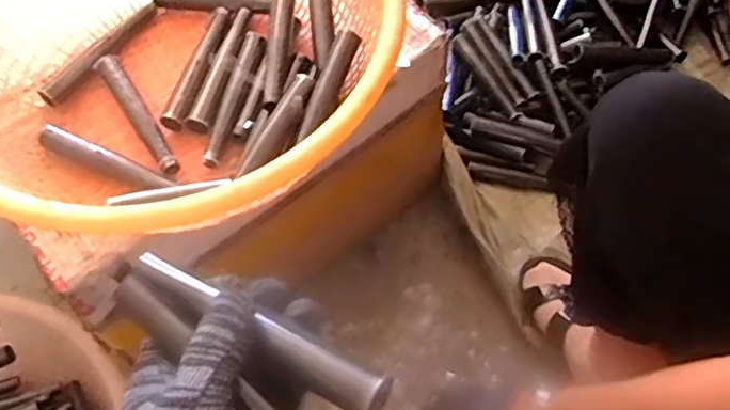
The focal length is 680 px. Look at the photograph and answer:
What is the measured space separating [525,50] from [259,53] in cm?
45.3

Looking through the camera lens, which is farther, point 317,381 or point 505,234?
point 505,234

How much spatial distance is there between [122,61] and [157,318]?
426 millimetres

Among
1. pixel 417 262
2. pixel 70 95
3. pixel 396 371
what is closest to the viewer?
pixel 70 95

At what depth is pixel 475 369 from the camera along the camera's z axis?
31.18 inches

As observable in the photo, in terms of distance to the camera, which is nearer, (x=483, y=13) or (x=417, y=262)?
(x=417, y=262)

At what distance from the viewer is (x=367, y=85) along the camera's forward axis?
0.521 metres

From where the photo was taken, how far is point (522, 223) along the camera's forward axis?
917 mm

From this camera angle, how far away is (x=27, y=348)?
0.809m

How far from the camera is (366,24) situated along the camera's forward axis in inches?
25.56

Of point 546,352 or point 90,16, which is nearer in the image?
point 90,16

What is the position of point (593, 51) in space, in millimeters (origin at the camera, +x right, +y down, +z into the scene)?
(322, -215, 956)

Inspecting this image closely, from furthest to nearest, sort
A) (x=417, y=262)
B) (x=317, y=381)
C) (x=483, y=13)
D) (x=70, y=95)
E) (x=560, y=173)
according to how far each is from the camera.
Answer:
(x=483, y=13)
(x=417, y=262)
(x=70, y=95)
(x=560, y=173)
(x=317, y=381)

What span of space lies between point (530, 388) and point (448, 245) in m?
0.205

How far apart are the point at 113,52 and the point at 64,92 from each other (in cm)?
6.2

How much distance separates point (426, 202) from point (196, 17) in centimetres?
38.9

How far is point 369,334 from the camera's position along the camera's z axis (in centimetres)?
80.7

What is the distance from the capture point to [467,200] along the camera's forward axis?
2.949 ft

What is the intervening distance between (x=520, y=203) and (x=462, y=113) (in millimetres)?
150

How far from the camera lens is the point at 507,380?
78.7 centimetres

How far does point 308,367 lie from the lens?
317 mm

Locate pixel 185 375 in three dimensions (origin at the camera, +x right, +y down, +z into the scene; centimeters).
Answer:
(-7.7, 7.3, 29.5)

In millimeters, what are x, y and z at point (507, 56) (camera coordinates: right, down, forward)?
(204, -213, 973)
